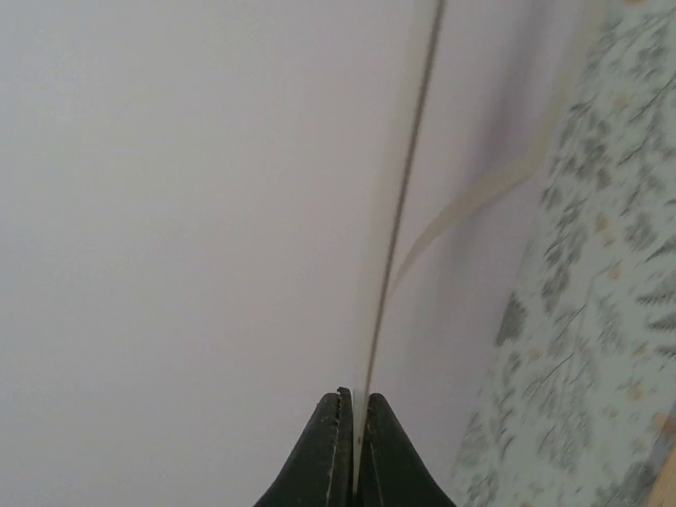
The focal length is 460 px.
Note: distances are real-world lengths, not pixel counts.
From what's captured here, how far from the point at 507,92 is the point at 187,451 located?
0.402 m

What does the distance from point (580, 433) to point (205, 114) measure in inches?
14.77

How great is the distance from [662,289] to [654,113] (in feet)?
0.426

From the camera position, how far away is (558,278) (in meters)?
0.398

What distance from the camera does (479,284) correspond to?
0.435 m

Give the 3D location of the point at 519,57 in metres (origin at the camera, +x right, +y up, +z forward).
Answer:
(0.148, 0.160, 0.369)

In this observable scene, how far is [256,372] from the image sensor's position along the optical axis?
376 millimetres

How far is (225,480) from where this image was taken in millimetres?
406

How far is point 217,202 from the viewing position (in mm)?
321

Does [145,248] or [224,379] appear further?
[224,379]

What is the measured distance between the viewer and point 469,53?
352mm

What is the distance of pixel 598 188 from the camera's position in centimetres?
36.8

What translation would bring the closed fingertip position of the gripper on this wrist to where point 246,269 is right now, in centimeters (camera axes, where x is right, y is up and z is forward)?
(-7.1, 2.2, 24.8)

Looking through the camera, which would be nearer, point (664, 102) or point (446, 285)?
point (664, 102)

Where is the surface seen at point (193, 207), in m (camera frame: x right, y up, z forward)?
(-0.100, 0.032, 0.319)

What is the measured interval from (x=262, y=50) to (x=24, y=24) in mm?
138

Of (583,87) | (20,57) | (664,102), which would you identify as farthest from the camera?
(583,87)

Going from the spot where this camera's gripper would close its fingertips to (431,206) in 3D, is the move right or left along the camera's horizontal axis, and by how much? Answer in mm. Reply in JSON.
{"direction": "right", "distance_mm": 76}

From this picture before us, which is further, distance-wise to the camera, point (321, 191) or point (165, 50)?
point (321, 191)

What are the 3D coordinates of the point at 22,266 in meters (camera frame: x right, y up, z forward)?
(-0.214, -0.009, 0.311)

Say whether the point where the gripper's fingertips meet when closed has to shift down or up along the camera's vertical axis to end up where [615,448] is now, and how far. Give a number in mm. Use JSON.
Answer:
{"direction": "down", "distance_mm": 112}

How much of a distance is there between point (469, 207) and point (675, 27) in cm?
19.3

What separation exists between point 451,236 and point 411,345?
0.110 metres

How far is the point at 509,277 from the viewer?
1.458ft

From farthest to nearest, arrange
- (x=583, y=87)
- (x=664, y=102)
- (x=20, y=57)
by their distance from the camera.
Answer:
(x=583, y=87)
(x=664, y=102)
(x=20, y=57)

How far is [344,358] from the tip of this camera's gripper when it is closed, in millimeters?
315

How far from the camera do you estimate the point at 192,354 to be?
0.354 meters
